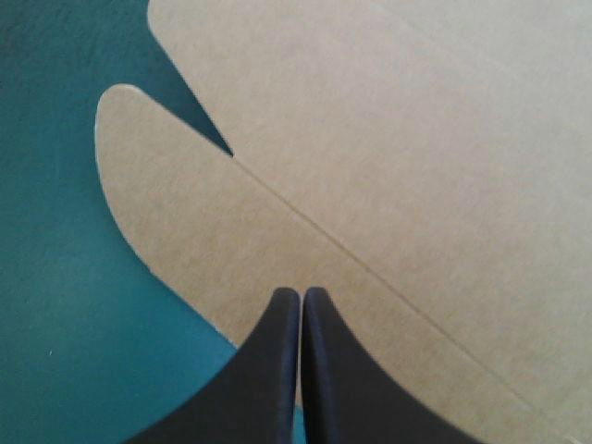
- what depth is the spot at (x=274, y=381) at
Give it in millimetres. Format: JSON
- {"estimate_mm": 77}
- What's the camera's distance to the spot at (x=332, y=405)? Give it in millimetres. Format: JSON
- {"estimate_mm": 69}
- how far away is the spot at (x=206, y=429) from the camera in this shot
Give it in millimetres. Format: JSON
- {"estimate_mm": 61}
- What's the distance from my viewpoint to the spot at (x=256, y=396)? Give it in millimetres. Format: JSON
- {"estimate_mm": 72}
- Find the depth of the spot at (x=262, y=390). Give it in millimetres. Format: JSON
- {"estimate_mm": 73}
